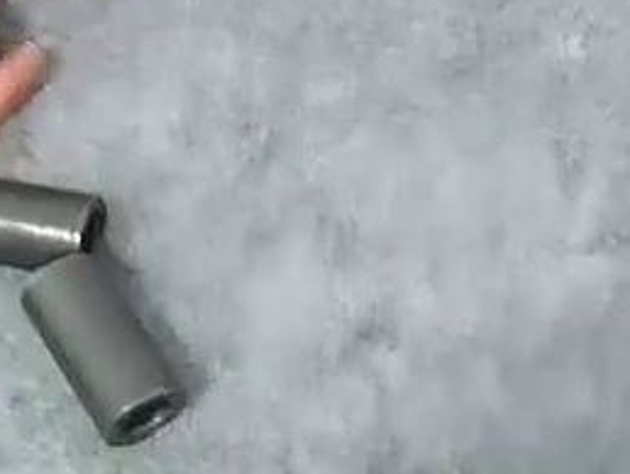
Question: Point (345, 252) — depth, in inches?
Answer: 9.0 in.

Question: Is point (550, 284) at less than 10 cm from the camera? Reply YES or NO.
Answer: NO.

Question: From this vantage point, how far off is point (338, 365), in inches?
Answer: 8.5 in.

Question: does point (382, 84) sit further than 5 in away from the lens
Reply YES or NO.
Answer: YES.

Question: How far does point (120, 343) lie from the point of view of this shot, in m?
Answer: 0.204 m.

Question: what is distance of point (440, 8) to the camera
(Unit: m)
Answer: 0.260 m.

